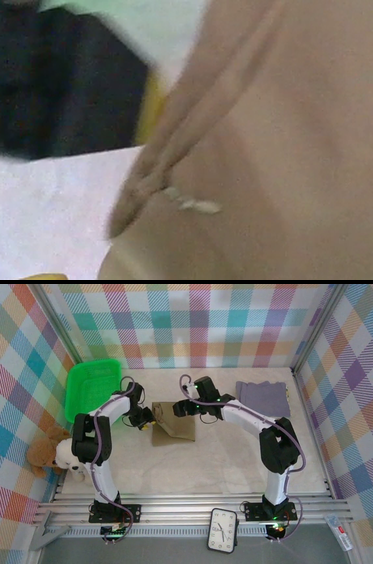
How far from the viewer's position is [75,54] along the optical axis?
0.204 meters

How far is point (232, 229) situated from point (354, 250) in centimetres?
6.5

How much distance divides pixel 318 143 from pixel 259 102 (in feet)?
0.136

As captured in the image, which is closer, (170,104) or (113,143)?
(113,143)

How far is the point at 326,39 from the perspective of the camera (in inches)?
10.24

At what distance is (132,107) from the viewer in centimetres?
21.7

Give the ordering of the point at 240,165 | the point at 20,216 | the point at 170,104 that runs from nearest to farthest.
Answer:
the point at 240,165 < the point at 170,104 < the point at 20,216

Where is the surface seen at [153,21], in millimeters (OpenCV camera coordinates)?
(-21, -77, 333)

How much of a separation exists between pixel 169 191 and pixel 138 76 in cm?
9.7

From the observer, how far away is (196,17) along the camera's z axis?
314 mm

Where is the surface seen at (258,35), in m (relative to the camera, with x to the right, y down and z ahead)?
(0.041, -0.059, 0.285)

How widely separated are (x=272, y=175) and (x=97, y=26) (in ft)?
0.379

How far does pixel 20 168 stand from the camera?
0.375 m

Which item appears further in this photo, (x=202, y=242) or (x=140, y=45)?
(x=140, y=45)

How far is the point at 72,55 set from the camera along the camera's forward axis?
20.4cm

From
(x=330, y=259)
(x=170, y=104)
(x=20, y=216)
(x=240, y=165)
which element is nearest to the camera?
(x=330, y=259)

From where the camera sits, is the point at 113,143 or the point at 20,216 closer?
the point at 113,143

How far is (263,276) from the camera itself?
0.830 feet

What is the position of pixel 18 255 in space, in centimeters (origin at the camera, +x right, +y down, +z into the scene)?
(-10.9, 7.5, 35.6)

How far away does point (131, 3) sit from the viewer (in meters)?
0.349

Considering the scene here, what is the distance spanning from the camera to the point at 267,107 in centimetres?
27.2

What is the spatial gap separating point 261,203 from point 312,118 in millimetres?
50

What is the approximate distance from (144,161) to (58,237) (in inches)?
3.10
